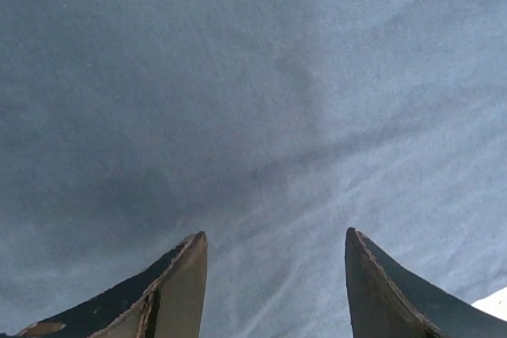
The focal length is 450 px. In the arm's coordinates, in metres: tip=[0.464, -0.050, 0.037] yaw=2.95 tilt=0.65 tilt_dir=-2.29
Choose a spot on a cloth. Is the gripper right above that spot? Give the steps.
Cloth: at (132, 78)
Going straight down, the gripper lands at: (252, 217)
Error right in the picture: about -0.038 m
Error up in the picture: about 0.053 m
Picture right, in the arm's axes = (cos(yaw), sin(yaw)) = (cos(2.95), sin(2.95)) = (-0.982, 0.190)
Picture up, in the arm's axes = (-sin(yaw), cos(yaw)) = (-0.190, -0.982)
Move = error right * picture right + error up * picture up = -0.038 * (-0.982, 0.190) + 0.053 * (-0.190, -0.982) = (0.027, -0.059) m
Target = tip + move = (0.464, -0.050) + (0.027, -0.059) = (0.491, -0.109) m
Distance to move = sqrt(0.027^2 + (-0.059)^2) = 0.065 m
Lined up (within 0.02 m)? 0.065 >= 0.02, so no
